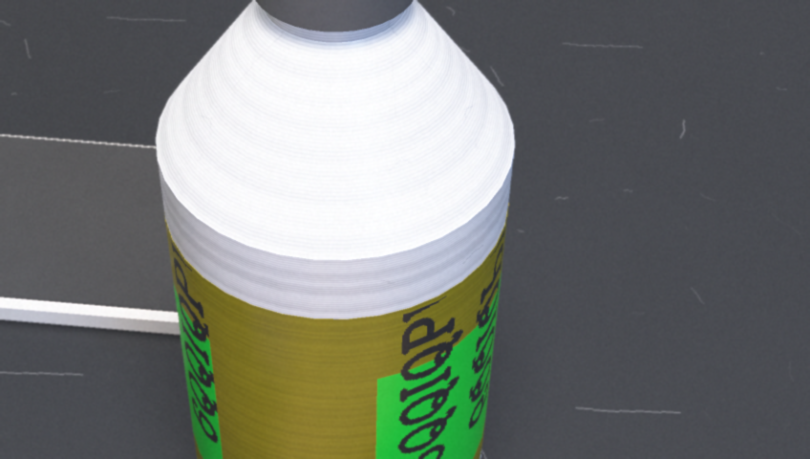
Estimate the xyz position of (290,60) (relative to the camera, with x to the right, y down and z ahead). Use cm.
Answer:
(-2.0, -2.9, 24.1)

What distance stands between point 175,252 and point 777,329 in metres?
0.187

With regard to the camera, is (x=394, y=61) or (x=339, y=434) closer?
(x=394, y=61)

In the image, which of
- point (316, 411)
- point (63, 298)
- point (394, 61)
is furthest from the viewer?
point (63, 298)

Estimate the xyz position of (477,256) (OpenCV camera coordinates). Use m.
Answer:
(0.014, 0.005, 0.265)

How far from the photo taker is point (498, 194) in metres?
0.261

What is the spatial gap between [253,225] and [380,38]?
0.040 m

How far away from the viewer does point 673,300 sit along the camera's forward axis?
0.391m

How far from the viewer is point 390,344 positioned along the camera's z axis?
265 millimetres

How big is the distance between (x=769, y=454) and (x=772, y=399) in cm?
1.8

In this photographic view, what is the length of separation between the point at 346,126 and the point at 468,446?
10.0 centimetres

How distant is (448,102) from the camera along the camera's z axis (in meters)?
0.252

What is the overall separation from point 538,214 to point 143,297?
12.0 cm

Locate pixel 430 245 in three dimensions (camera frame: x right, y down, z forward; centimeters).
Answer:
(0.5, 0.3, 25.0)

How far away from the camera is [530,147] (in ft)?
1.430

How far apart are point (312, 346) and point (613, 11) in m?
0.263

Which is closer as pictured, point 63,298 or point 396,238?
point 396,238

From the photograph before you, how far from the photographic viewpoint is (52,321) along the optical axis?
0.376m

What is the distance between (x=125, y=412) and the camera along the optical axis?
0.358 m

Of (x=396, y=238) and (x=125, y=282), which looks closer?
(x=396, y=238)

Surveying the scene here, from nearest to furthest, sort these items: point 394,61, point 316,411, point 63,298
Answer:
point 394,61
point 316,411
point 63,298

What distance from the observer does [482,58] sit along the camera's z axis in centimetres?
46.8

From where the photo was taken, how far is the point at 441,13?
485mm
